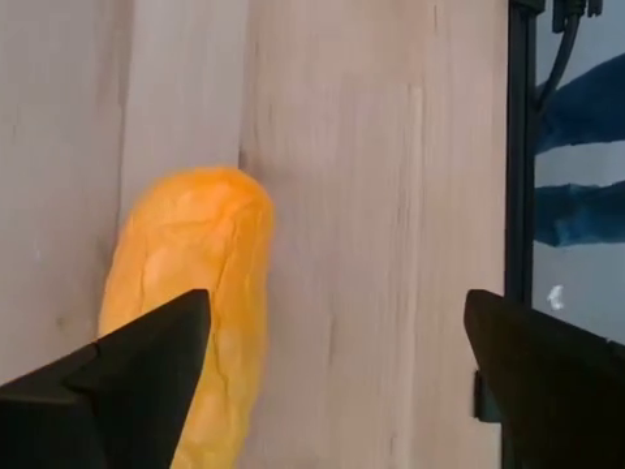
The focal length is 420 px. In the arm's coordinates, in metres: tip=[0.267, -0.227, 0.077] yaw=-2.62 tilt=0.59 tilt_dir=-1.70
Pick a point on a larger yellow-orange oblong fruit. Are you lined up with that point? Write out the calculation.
Larger yellow-orange oblong fruit: at (185, 245)
Going straight down, the gripper lands at: (254, 301)
Offset right in the picture ≈ -0.036 m
Offset up in the picture ≈ 0.018 m
Picture right, in the arm's axes = (cos(yaw), sin(yaw)) = (cos(-2.62), sin(-2.62)) = (-0.867, -0.498)
Picture up, in the arm's axes = (-sin(yaw), cos(yaw)) = (0.498, -0.867)
Move = offset right · picture right + offset up · picture up = -0.036 · (-0.867, -0.498) + 0.018 · (0.498, -0.867) = (0.040, 0.002) m
Goal = tip + move = (0.267, -0.227) + (0.040, 0.002) = (0.307, -0.225) m
Length of the move = √(0.040² + 0.002²) = 0.040 m
Lined up (within 0.02 m)? 0.040 ≥ 0.02, so no
